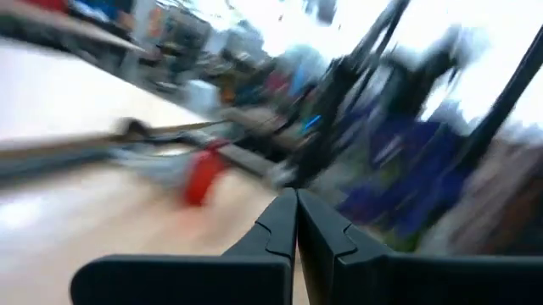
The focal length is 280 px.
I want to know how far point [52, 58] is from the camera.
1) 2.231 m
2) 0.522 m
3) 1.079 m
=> 3) 1.079 m
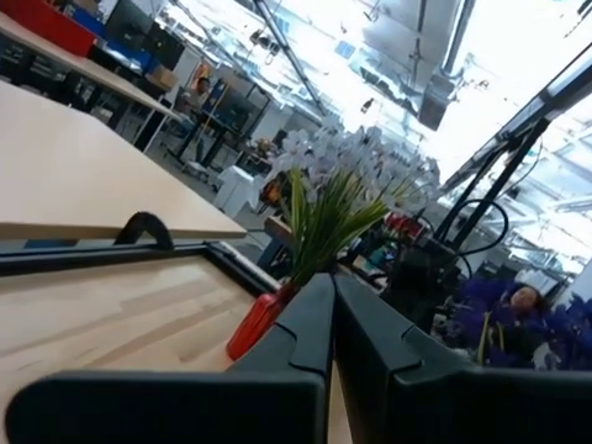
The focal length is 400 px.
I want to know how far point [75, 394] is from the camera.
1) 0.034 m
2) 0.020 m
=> 1) 0.034 m
